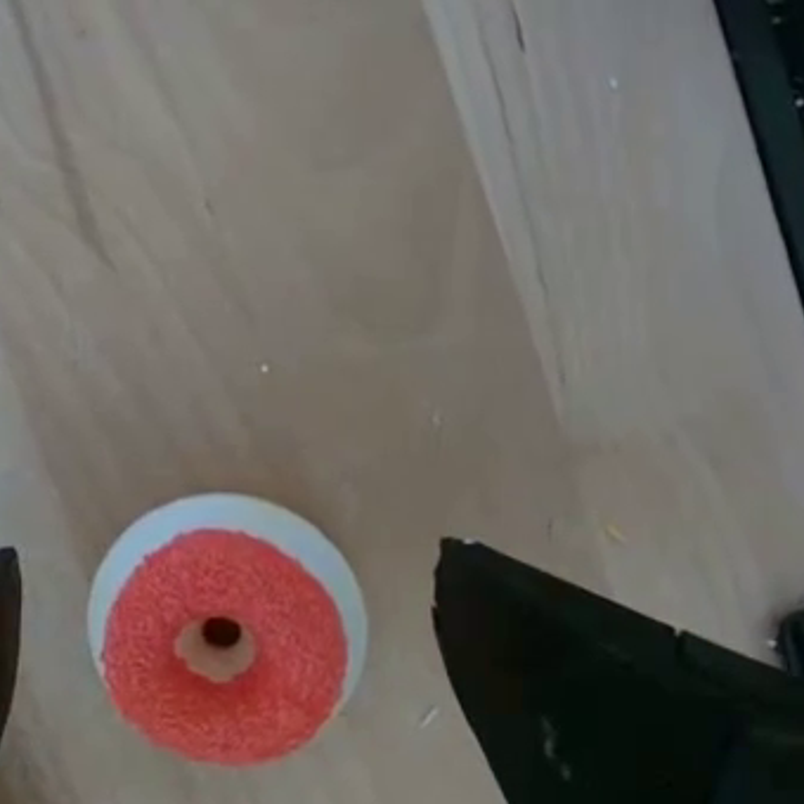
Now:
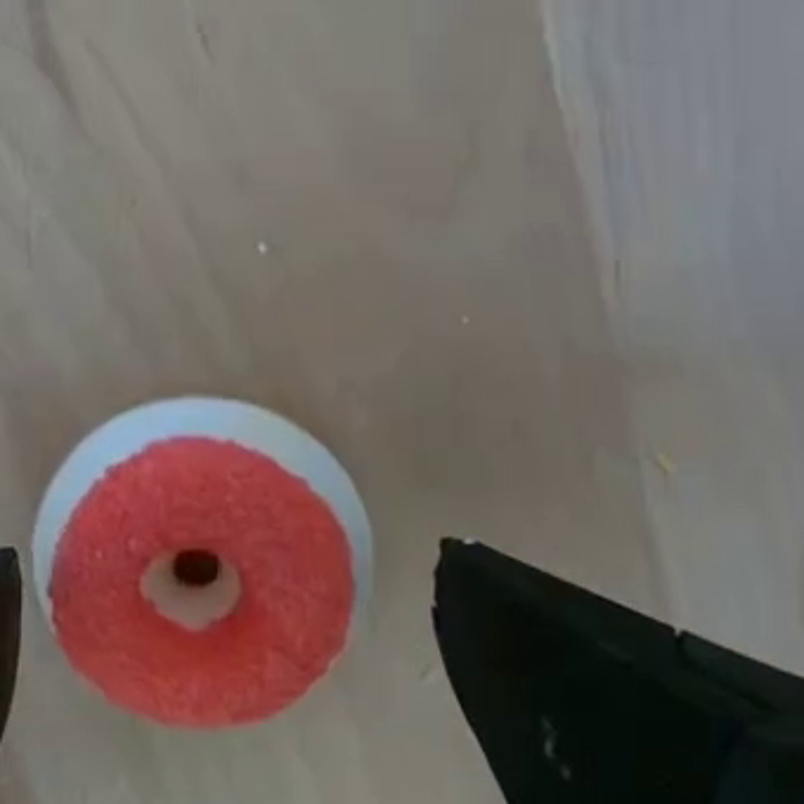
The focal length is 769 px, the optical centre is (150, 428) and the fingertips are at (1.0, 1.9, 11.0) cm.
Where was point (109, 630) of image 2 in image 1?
[150, 684]
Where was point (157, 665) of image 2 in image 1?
[190, 713]
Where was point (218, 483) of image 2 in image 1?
[232, 565]
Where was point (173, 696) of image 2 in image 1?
[204, 738]
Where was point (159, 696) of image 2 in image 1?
[192, 738]
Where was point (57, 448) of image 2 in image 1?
[103, 538]
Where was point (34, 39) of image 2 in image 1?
[76, 212]
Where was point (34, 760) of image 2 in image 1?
[94, 797]
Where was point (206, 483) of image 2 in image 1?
[223, 566]
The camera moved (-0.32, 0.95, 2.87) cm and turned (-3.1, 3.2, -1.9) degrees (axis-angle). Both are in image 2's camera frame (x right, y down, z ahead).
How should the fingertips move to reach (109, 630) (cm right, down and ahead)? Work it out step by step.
Match in image 1: (150, 684)
Lens distortion: small
With the camera's turn undone = (150, 684) rotated by (3.1, -3.2, 1.9) degrees = (100, 638)
Shift in x = 100 - 109 = -9 px, too small to triangulate
Estimated depth ≈ 11.1 cm
Right of the camera = (x - centre x) × depth / focal length = (109 - 150) × 11.1 / 769 = -0.6 cm
Down from the camera = (y - centre y) × depth / focal length = (630 - 428) × 11.1 / 769 = 2.9 cm
From the fingertips = (right, down, depth) - fingertips = (-0.6, 2.9, 11.1) - (1.0, 1.9, 11.0) = (-1.6, 1.0, 0.1) cm
Would closing now pinch that exact spot? yes
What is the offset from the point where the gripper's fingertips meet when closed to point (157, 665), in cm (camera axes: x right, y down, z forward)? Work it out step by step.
Match in image 1: (190, 713)
Lens distortion: small
With the camera's turn undone = (190, 713) rotated by (3.1, -3.2, 1.9) degrees = (138, 667)
Shift in x = 138 - 157 = -19 px
Pixels from centre = 138 - 150 = -12 px
Depth = (focal length × move right - pixels from centre × move ahead) / shift = (769 × (-0.32) - (-12) × 2.87) / (-19) = (-246.08 - (-34.44)) / (-19) = -211.64 / (-19) = 11.1 cm
Right of the camera = (x - centre x) × depth / focal length = (157 - 150) × 11.1 / 769 = 0.1 cm
Down from the camera = (y - centre y) × depth / focal length = (665 - 428) × 11.1 / 769 = 3.4 cm
From the fingertips = (right, down, depth) - fingertips = (0.1, 3.4, 11.1) - (1.0, 1.9, 11.0) = (-0.9, 1.5, 0.1) cm
Would closing now pinch that exact spot? maybe
